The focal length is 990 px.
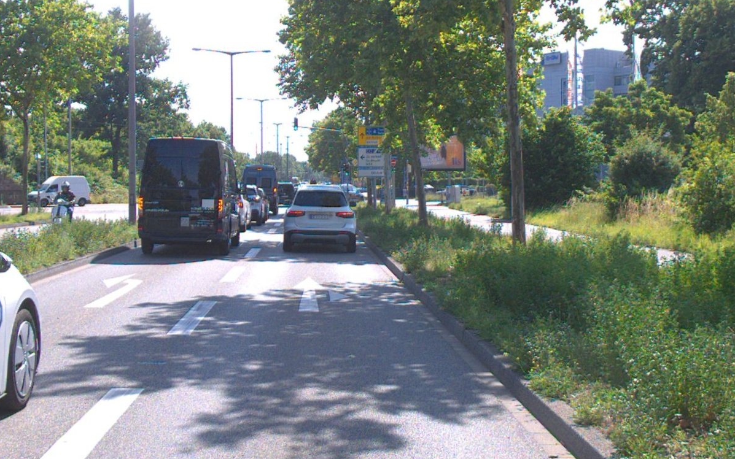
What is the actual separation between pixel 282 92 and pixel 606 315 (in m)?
53.9

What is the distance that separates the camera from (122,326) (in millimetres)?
11104

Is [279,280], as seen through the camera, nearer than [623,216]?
Yes

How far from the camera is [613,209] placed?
35.6m

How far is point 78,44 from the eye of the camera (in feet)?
153

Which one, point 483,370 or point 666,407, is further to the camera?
point 483,370

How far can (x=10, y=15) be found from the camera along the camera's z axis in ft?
153

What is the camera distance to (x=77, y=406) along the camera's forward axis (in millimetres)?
6867

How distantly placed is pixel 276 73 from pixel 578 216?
2599 cm

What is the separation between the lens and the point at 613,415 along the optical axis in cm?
589

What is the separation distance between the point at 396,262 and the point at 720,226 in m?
11.6

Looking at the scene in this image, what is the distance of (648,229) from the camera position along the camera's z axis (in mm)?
29045

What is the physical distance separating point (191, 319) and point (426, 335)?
112 inches

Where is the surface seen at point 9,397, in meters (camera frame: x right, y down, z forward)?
(-2.29, 1.02, 6.34)

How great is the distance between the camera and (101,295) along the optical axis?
14.1 metres

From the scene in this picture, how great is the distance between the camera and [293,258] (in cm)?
2191

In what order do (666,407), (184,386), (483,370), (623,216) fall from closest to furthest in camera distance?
(666,407) < (184,386) < (483,370) < (623,216)

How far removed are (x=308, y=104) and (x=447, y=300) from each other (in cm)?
4917

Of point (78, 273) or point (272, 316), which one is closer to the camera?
point (272, 316)

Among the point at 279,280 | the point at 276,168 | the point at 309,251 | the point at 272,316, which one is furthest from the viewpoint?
the point at 276,168

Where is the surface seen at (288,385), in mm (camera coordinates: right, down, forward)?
(-627, 1174, 7866)

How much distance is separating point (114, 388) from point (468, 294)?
535 cm

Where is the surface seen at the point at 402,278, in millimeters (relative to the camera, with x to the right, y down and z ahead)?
(614, 821, 17476)
